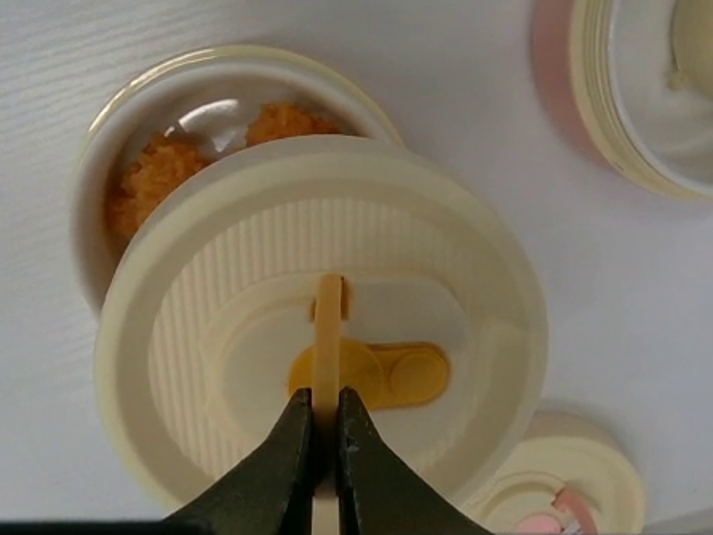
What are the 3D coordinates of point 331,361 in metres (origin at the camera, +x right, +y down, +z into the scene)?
(-0.006, 0.021, 0.139)

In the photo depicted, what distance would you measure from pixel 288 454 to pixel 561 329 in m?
0.215

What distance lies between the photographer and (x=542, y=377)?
0.541 feet

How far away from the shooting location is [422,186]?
5.63 inches

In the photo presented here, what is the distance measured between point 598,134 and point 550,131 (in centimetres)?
4.2

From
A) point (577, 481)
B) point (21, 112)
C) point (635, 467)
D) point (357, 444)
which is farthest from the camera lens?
point (635, 467)

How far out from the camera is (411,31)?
0.232 m

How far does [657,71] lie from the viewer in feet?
0.765

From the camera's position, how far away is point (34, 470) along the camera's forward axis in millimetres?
274

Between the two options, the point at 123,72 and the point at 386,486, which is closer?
the point at 386,486

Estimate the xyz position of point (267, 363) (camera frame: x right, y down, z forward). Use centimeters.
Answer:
(-2.2, 2.4, 15.4)

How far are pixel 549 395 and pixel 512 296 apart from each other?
0.516ft

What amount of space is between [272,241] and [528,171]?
0.478ft

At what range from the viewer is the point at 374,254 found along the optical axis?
15.0cm

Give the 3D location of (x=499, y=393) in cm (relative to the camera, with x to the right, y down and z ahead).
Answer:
(3.8, 3.4, 16.6)

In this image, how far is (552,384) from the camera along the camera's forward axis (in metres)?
0.294

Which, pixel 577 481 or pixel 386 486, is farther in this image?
pixel 577 481

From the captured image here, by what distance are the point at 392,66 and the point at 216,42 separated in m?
0.064

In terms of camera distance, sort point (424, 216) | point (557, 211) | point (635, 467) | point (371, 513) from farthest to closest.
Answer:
point (635, 467)
point (557, 211)
point (424, 216)
point (371, 513)

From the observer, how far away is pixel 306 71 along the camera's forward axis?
190 mm

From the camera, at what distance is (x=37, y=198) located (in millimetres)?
235

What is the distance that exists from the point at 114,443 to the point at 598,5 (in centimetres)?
18.4

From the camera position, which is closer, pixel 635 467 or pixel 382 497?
pixel 382 497
